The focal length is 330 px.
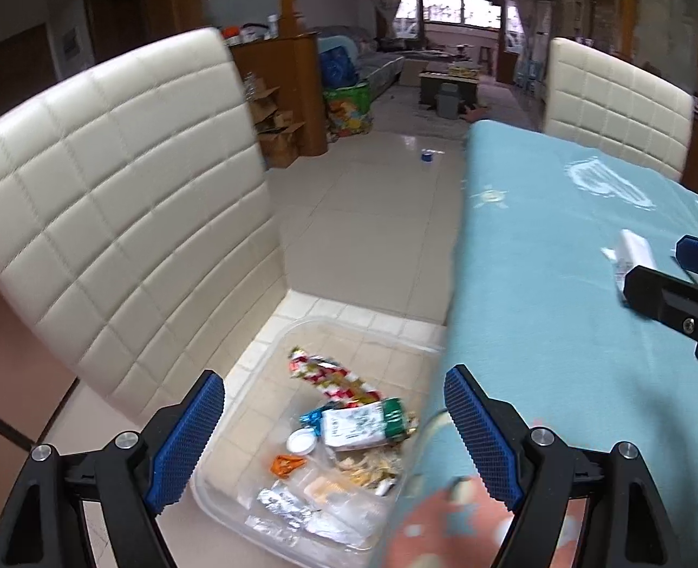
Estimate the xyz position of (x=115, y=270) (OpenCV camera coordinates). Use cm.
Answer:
(-24.8, -1.4, 29.1)

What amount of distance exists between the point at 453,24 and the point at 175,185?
233.25 inches

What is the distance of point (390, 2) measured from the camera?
13.154 feet

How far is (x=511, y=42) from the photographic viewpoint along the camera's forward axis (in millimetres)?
3842

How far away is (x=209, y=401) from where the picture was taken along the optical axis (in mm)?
97

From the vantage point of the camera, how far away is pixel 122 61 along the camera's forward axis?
9.58 inches

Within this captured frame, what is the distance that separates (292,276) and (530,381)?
48.86 inches

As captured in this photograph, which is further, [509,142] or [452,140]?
[452,140]

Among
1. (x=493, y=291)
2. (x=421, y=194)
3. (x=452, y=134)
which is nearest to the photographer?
(x=493, y=291)

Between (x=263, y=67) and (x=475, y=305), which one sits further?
(x=263, y=67)

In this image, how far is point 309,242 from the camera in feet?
4.97

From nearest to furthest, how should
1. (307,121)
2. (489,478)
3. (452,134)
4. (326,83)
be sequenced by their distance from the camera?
(489,478)
(307,121)
(326,83)
(452,134)

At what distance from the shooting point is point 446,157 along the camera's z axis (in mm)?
2110

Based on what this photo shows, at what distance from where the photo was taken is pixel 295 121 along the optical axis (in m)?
2.02

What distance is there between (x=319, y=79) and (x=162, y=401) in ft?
7.02

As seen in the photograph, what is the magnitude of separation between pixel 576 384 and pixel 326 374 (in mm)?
312

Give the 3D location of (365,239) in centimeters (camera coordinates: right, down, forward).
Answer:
(7.7, -20.0, 150.9)

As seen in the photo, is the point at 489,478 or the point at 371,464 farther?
the point at 371,464

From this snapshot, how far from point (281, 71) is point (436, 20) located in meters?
4.25

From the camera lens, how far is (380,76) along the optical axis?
122.66 inches

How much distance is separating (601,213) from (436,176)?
1.73 m

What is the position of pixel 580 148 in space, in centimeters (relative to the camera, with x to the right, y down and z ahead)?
(41.3, -23.8, 45.0)

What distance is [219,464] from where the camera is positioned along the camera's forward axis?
0.40m
